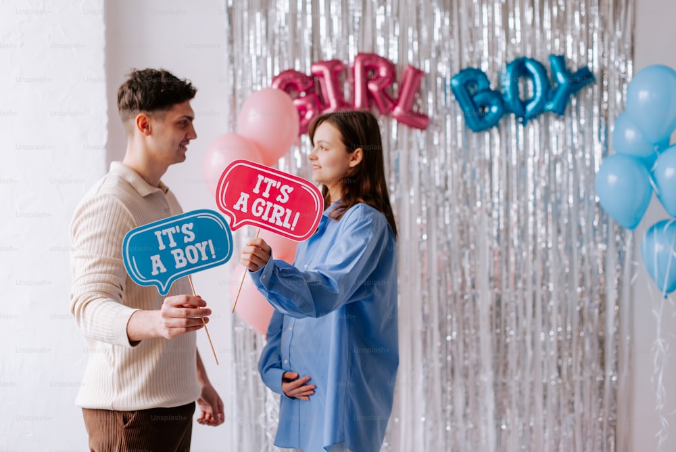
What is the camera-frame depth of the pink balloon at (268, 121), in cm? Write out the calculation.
Edge pixels: (248, 96), (291, 146)
True span parallel to the image plane ≈ 25.9 cm
Apparent span = √((291 - 248)² + (146 - 96)²) = 66 px
Focal length ≈ 590 px
Depth = focal length × true span / apparent span = 590 × 25.9 / 66 = 231.5 cm
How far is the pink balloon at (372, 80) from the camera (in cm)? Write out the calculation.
Edge pixels: (380, 56), (380, 114)
True span parallel to the image plane ≈ 25.9 cm
Apparent span = 114 - 56 = 58 px
Depth = focal length × true span / apparent span = 590 × 25.9 / 58 = 263.5 cm
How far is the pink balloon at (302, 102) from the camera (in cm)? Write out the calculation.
Edge pixels: (275, 76), (306, 133)
True span parallel to the image plane ≈ 29.1 cm
Apparent span = √((306 - 275)² + (133 - 76)²) = 65 px
Depth = focal length × true span / apparent span = 590 × 29.1 / 65 = 264.1 cm
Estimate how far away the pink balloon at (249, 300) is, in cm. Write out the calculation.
Edge pixels: (238, 264), (265, 336)
True span parallel to the image plane ≈ 29.0 cm
Apparent span = √((265 - 238)² + (336 - 264)²) = 77 px
Depth = focal length × true span / apparent span = 590 × 29.0 / 77 = 222.2 cm
